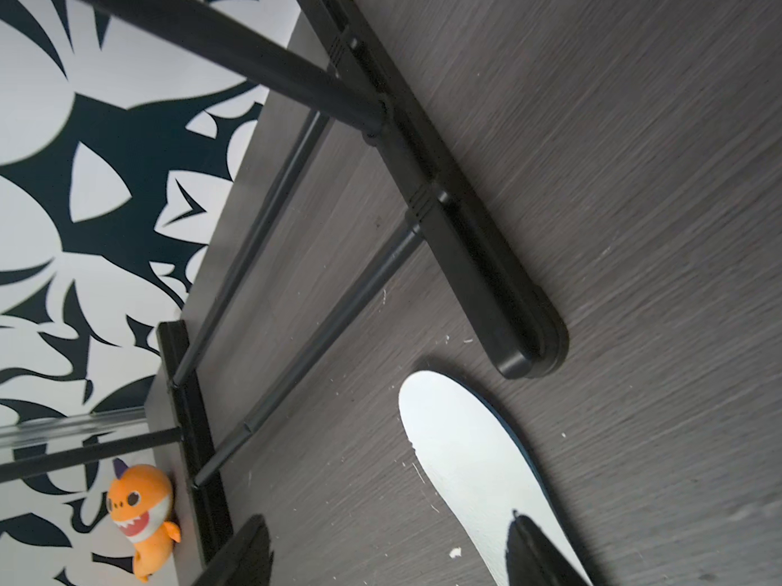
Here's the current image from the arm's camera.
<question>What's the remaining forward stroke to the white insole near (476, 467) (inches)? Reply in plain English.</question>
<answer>Along the gripper's pointing direction, the white insole near (476, 467) lies ahead of the fingertips by 4.7 in.</answer>
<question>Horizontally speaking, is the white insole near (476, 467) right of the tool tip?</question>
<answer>Yes</answer>
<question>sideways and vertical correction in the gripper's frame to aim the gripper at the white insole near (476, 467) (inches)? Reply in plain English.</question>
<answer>To center the white insole near (476, 467) on the tool axis, the gripper moves 2.1 in right and 4.2 in down.</answer>
